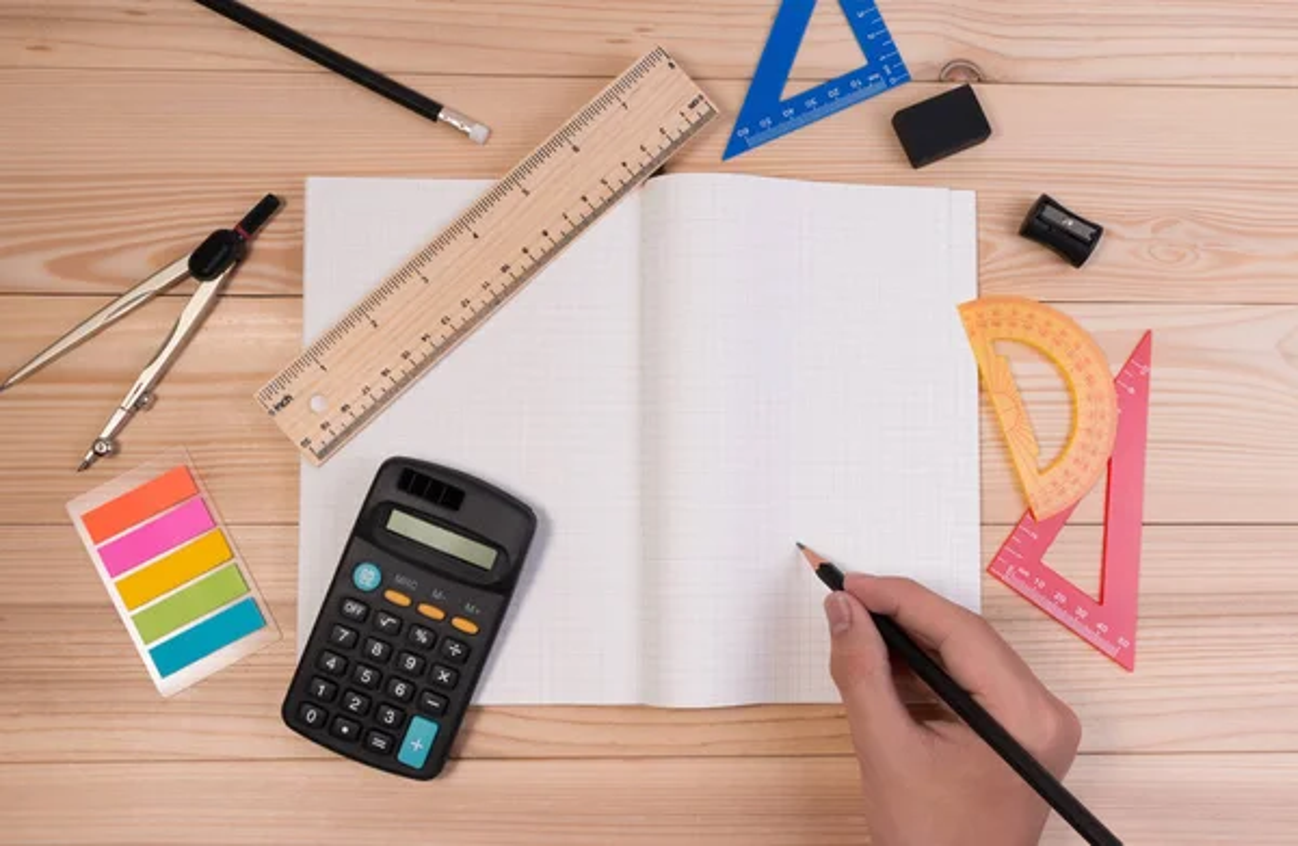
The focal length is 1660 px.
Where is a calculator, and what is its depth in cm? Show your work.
Pixel: (409, 617)
Edges: (353, 758), (466, 474)
Apparent size = √((466 − 353)² + (758 − 474)²) = 306 px
Real size ≈ 10.6 cm
Depth = focal length × real size ÷ apparent size = 1660 × 10.6 ÷ 306 = 57.5 cm
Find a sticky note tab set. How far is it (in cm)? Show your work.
Pixel: (171, 574)
Edges: (122, 477), (223, 667)
Apparent size = √((223 − 122)² + (667 − 477)²) = 215 px
Real size ≈ 7.6 cm
Depth = focal length × real size ÷ apparent size = 1660 × 7.6 ÷ 215 = 58.7 cm
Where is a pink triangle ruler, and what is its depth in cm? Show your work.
Pixel: (1117, 535)
Edges: (1074, 630), (1151, 336)
Apparent size = √((1151 − 1074)² + (630 − 336)²) = 304 px
Real size ≈ 11.0 cm
Depth = focal length × real size ÷ apparent size = 1660 × 11.0 ÷ 304 = 60.1 cm
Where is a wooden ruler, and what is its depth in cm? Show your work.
Pixel: (483, 256)
Edges: (284, 429), (686, 78)
Apparent size = √((686 − 284)² + (429 − 78)²) = 534 px
Real size ≈ 19.1 cm
Depth = focal length × real size ÷ apparent size = 1660 × 19.1 ÷ 534 = 59.4 cm
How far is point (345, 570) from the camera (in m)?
0.575
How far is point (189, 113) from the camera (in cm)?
59.9
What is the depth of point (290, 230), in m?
0.599
